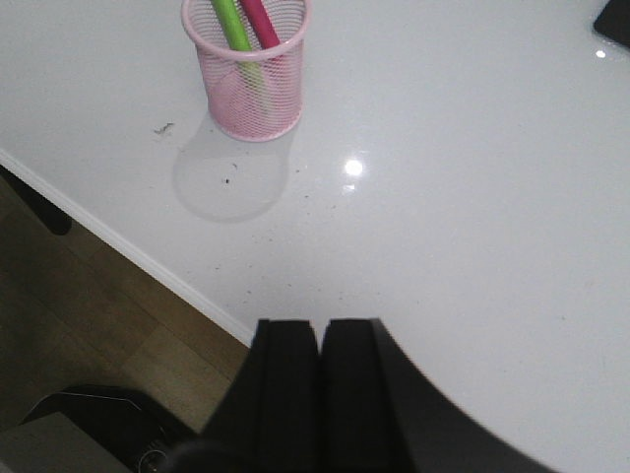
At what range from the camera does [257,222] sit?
0.374 metres

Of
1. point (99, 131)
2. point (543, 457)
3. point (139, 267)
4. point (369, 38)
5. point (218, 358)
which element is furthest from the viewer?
point (218, 358)

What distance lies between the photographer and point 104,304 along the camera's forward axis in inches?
45.00

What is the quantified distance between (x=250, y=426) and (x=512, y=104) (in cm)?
42.9

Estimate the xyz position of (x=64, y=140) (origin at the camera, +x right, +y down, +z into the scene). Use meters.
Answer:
(-0.202, -0.069, 0.400)

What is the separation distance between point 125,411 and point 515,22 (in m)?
0.926

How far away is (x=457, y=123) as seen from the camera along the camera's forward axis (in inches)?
16.73

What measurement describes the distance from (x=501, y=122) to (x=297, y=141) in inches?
7.09

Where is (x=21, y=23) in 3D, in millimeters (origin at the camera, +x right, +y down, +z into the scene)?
(-272, -188, 456)

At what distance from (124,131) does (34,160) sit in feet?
0.236

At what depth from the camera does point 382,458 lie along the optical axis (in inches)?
2.91

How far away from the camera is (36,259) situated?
1186 millimetres

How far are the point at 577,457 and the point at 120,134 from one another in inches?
16.03

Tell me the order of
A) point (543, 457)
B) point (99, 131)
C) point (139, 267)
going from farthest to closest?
point (99, 131), point (139, 267), point (543, 457)

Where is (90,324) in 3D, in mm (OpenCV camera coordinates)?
(-509, 228, 1122)

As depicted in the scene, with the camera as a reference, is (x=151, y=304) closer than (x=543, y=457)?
No

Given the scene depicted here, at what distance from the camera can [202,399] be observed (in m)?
1.058

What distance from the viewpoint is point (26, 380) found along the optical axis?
1.063m

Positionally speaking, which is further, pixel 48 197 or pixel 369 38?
pixel 369 38

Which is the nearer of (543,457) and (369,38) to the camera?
(543,457)

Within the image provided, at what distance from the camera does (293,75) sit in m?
0.363

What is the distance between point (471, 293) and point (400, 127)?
0.506 feet

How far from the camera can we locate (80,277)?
1170 mm
